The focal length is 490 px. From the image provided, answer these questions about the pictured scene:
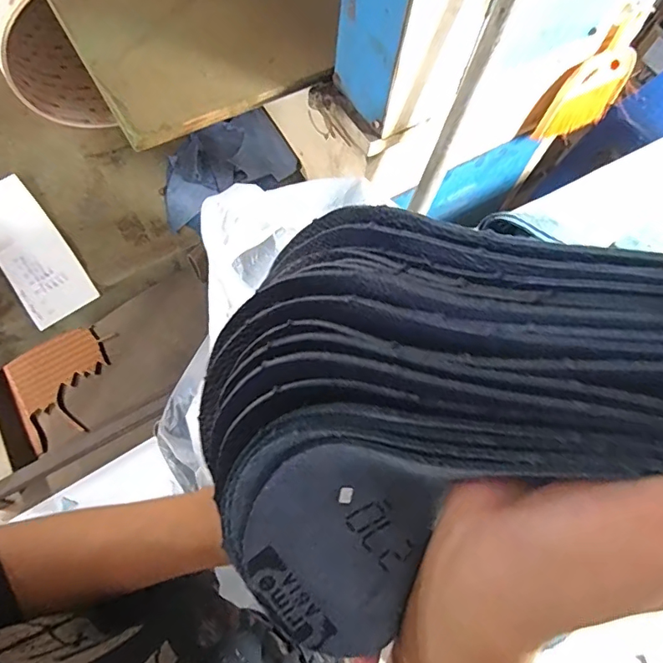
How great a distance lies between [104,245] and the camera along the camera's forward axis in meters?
0.783

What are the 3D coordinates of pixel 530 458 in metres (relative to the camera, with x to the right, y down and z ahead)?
(0.061, 0.039, 0.156)

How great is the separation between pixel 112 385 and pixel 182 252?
3.027 ft

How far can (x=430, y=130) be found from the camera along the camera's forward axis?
0.622 metres

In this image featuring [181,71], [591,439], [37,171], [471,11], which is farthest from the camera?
[37,171]

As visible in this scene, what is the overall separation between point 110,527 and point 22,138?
818 mm

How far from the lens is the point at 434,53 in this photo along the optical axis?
513mm

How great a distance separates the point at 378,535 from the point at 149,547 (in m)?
0.171

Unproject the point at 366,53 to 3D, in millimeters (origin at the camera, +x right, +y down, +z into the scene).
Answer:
(38, -304, 526)

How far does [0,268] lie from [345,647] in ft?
2.547

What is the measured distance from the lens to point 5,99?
872 millimetres

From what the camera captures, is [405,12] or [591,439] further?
[405,12]

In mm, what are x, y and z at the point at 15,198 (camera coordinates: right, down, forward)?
(-526, -221, 787)

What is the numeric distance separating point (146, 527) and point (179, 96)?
0.472 metres

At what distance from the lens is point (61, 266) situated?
748 millimetres

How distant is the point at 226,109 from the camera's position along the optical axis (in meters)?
0.564

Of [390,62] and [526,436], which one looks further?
[390,62]

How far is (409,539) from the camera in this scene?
0.226 m

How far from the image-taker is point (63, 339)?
58.15 inches

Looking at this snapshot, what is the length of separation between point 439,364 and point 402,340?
0.017 meters

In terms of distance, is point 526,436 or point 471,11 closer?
point 526,436

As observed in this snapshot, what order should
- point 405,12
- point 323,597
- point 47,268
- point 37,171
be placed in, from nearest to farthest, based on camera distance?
point 323,597
point 405,12
point 47,268
point 37,171

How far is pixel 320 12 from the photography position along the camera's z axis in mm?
615
